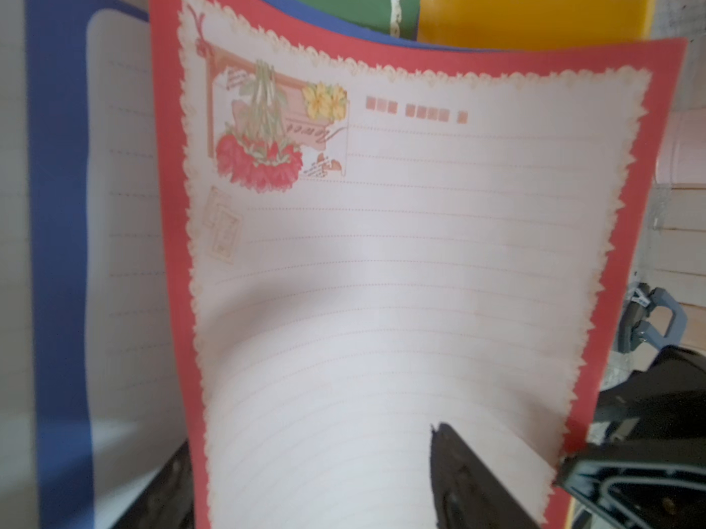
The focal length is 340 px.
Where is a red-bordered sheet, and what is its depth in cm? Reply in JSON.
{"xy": [396, 253], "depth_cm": 12.6}
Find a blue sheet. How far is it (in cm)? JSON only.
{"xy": [56, 200], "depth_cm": 7.3}
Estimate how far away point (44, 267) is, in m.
0.074
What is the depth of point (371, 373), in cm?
13.2
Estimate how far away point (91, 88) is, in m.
0.073
